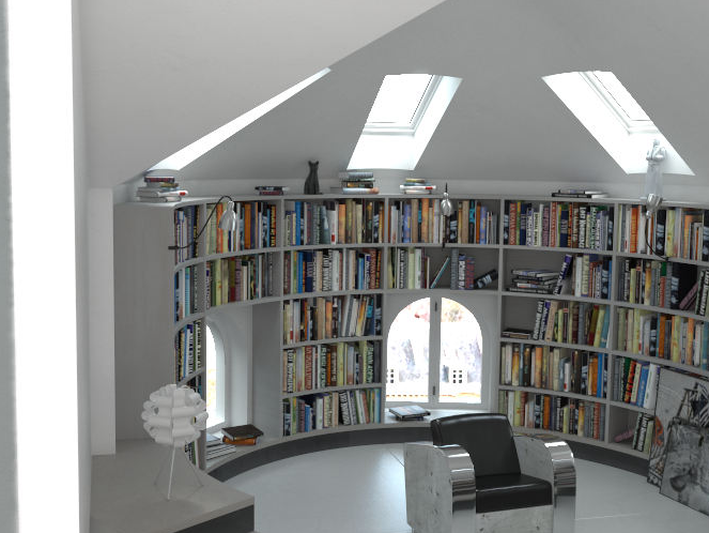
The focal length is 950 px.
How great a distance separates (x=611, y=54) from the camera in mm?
5910

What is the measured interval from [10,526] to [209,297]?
13.2ft

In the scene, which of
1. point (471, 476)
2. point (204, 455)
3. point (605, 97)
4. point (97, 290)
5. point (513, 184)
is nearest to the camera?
point (97, 290)

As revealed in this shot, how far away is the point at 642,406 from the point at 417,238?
2.15 m

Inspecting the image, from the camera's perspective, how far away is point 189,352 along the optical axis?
6305 millimetres

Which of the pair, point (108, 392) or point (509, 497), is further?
point (509, 497)

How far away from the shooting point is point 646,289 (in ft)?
23.3

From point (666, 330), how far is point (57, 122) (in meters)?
5.50

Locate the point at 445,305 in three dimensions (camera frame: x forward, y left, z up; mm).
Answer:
(34036, -3245, -1392)

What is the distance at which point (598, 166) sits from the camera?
7406mm

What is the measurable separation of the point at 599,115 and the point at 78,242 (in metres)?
5.02

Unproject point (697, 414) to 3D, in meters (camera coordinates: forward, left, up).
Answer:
(6.63, -2.37, -1.02)

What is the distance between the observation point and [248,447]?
7.11 meters

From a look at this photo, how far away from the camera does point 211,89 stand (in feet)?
13.5

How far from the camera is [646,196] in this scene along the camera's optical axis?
23.2ft

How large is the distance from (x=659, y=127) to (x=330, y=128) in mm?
2324

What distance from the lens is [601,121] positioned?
708cm

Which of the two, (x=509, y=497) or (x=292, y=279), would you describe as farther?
(x=292, y=279)

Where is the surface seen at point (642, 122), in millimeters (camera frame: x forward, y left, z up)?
(7163, -2160, 1082)

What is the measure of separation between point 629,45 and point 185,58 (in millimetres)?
2983

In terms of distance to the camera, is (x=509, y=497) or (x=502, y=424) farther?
(x=502, y=424)

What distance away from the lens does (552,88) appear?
668cm

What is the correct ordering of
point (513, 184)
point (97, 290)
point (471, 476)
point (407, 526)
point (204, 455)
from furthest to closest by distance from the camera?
point (513, 184)
point (204, 455)
point (407, 526)
point (471, 476)
point (97, 290)
